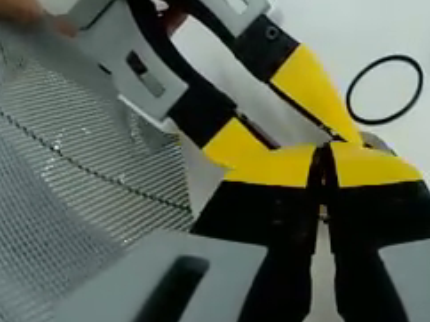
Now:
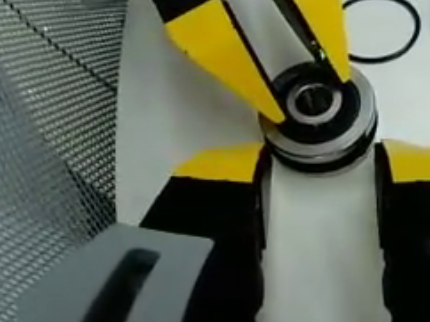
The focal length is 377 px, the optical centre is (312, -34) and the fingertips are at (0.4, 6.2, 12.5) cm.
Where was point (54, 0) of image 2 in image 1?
[117, 152]
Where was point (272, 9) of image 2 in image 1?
[290, 108]
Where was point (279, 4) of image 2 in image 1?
[290, 104]
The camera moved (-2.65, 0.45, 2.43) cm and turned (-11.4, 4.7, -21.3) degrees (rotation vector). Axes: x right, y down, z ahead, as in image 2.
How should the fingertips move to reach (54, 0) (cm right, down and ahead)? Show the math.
Match in image 1: (117, 152)
Lens distortion: too large to triangulate
Depth by eye ≈ 25.5 cm
Right of the camera ≈ -21.2 cm
Down from the camera ≈ 2.8 cm
Offset = (right, down, depth) - fingertips = (-21.2, 2.8, 25.5) - (0.4, 6.2, 12.5) = (-21.6, -3.4, 13.0) cm
Between the fingers? no
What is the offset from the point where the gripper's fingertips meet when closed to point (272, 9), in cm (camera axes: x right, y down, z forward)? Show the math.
Match in image 1: (290, 108)
Lens distortion: too large to triangulate
Depth by eye ≈ 19.7 cm
Right of the camera = (x - centre x) · depth / focal length = (272 - 312) · 19.7 / 377 = -2.1 cm
Down from the camera = (y - centre y) · depth / focal length = (9 - (-34)) · 19.7 / 377 = 2.2 cm
Offset = (right, down, depth) - fingertips = (-2.1, 2.2, 19.7) - (0.4, 6.2, 12.5) = (-2.5, -4.0, 7.2) cm
Between the fingers? no
